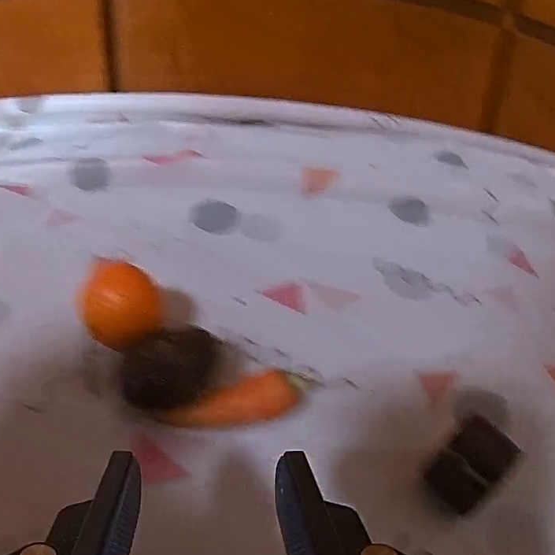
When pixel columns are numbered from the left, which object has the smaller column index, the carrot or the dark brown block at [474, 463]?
the carrot

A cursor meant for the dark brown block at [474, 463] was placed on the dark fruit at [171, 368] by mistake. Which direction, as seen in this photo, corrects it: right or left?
right

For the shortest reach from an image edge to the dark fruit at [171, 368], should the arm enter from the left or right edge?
left

